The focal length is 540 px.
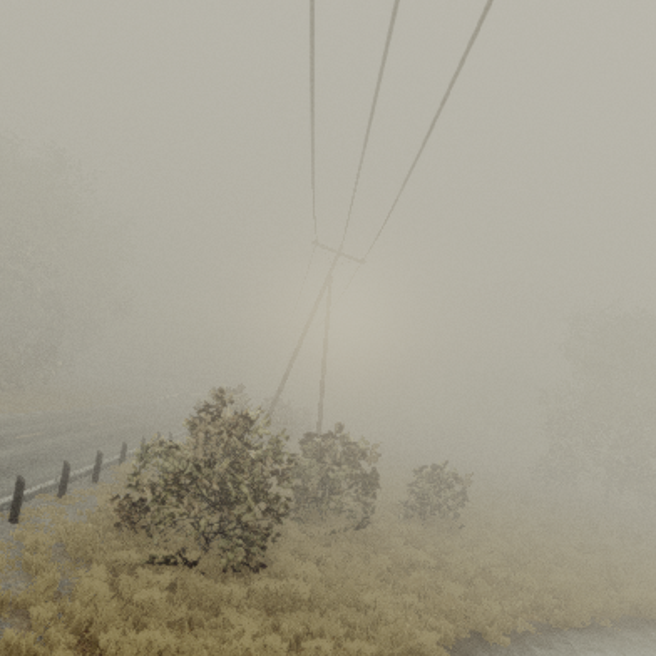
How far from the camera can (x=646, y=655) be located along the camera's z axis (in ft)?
40.9

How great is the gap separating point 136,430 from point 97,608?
2182 cm

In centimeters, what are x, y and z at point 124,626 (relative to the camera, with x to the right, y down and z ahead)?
(-308, 454, 732)

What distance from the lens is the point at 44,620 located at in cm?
710

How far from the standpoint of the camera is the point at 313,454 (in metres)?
16.5

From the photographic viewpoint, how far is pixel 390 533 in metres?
16.7

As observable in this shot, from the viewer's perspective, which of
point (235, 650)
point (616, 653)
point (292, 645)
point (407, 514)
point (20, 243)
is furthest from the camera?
point (20, 243)

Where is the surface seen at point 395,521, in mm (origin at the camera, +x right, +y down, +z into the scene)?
(2485, 7347, 19599)

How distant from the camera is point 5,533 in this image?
10256 mm

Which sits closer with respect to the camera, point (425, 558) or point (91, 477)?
point (425, 558)

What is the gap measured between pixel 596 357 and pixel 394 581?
33730 millimetres

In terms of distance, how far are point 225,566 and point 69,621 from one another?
3340 millimetres

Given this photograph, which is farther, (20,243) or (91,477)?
(20,243)

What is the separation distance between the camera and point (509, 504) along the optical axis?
97.4 ft

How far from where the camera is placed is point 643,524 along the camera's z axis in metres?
33.2

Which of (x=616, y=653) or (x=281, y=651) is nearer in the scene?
(x=281, y=651)

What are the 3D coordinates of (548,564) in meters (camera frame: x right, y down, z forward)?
(7.14, 7.86, 17.45)

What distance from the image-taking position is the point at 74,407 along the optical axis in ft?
114

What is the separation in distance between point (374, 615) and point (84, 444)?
15.6 meters

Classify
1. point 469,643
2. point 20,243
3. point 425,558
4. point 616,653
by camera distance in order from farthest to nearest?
point 20,243 > point 425,558 > point 616,653 > point 469,643
